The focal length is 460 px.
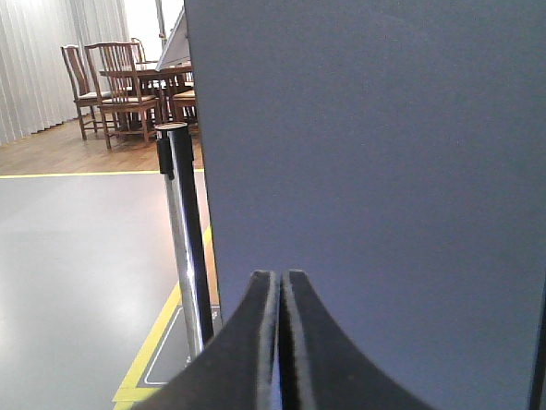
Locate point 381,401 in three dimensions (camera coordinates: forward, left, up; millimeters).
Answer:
(66, -15, -28)

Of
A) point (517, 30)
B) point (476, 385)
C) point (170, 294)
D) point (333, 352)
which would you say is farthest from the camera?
point (170, 294)

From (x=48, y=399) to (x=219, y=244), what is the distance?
4.131ft

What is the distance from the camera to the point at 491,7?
40.7cm

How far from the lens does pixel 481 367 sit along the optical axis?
1.795 ft

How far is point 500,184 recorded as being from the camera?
467 mm

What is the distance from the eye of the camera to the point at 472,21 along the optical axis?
0.413 meters

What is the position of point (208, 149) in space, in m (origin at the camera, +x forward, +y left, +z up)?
(0.477, 0.067, 0.058)

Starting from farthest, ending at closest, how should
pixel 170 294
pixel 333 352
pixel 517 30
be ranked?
pixel 170 294, pixel 517 30, pixel 333 352

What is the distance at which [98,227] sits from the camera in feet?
8.966

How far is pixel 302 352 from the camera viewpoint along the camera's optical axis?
0.266ft

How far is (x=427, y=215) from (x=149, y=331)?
1445 mm

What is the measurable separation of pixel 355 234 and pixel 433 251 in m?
0.087

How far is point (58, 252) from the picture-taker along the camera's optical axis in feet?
8.082

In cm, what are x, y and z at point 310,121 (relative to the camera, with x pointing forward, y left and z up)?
(46.1, -3.9, 8.4)

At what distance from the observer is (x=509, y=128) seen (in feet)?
1.462

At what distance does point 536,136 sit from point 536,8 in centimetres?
11.8

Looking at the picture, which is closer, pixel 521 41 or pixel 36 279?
pixel 521 41

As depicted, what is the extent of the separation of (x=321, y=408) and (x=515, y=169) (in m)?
0.466

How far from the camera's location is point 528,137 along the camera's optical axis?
447 millimetres

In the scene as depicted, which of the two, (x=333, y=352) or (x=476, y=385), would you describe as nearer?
(x=333, y=352)

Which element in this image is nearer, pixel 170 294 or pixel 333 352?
pixel 333 352

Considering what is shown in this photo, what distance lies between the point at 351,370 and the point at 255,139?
16.11 inches
